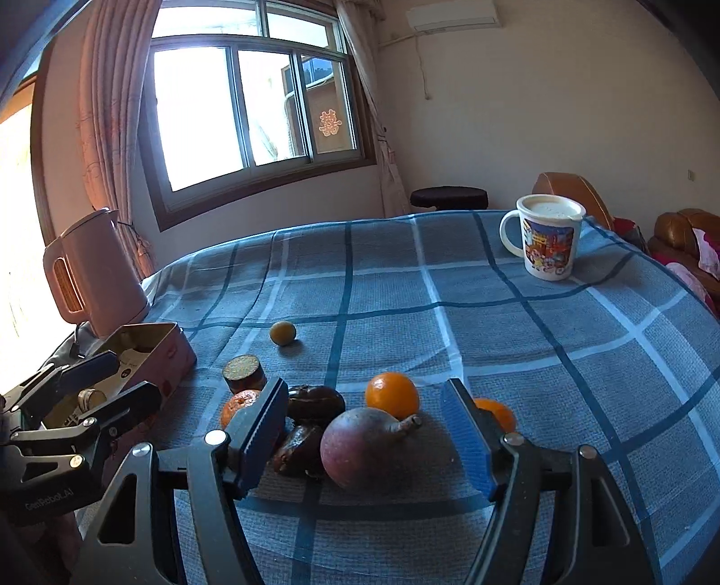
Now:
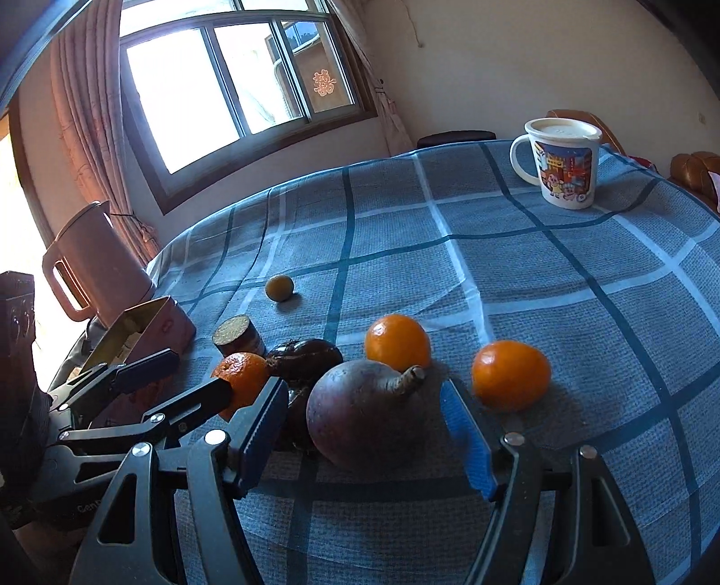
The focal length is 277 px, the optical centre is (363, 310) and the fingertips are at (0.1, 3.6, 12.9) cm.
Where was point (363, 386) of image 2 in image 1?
[374, 428]
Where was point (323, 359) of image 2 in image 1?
[331, 404]
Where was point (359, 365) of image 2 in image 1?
[368, 412]
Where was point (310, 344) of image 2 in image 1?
[320, 390]
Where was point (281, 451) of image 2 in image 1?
[288, 477]
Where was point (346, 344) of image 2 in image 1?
[344, 392]
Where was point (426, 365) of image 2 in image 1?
[418, 414]
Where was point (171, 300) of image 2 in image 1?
[177, 327]
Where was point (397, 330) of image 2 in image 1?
[394, 385]
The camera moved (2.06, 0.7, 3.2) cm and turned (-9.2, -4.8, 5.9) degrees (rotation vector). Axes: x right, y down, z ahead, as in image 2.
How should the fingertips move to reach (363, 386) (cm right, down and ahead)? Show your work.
In image 1: (374, 428)
Lens distortion: small
Corrected for the turn = (374, 428) rotated by (9.2, 4.8, -5.9) degrees = (406, 376)
Disparity in x = 406 − 363 = 43 px
Pixels from centre = 406 − 363 = 43 px
Depth = (focal length × move right − pixels from centre × move ahead) / disparity = (277 × 2.06 − 43 × 3.2) / 43 = (570.62 − 137.6) / 43 = 433.02 / 43 = 10.1 cm
Right of the camera = (x − centre x) × depth / focal length = (363 − 363) × 10.1 / 277 = 0.0 cm
Down from the camera = (y − centre y) × depth / focal length = (386 − 310) × 10.1 / 277 = 2.8 cm
Offset = (right, down, depth) − fingertips = (0.0, 2.8, 10.1) − (0.1, 3.6, 12.9) = (-0.1, -0.8, -2.8) cm
Would closing now pinch that exact spot? maybe
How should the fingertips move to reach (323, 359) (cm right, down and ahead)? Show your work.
In image 1: (331, 404)
Lens distortion: small
Corrected for the turn = (331, 404) rotated by (9.2, 4.8, -5.9) degrees = (362, 358)
Disparity in x = 362 − 323 = 39 px
Pixels from centre = 362 − 363 = -1 px
Depth = (focal length × move right − pixels from centre × move ahead) / disparity = (277 × 2.06 − (-1) × 3.2) / 39 = (570.62 − (-3.2)) / 39 = 573.82 / 39 = 14.7 cm
Right of the camera = (x − centre x) × depth / focal length = (323 − 363) × 14.7 / 277 = -2.1 cm
Down from the camera = (y − centre y) × depth / focal length = (359 − 310) × 14.7 / 277 = 2.6 cm
Offset = (right, down, depth) − fingertips = (-2.1, 2.6, 14.7) − (0.1, 3.6, 12.9) = (-2.2, -1.0, 1.8) cm
Would closing now pinch that exact spot? no
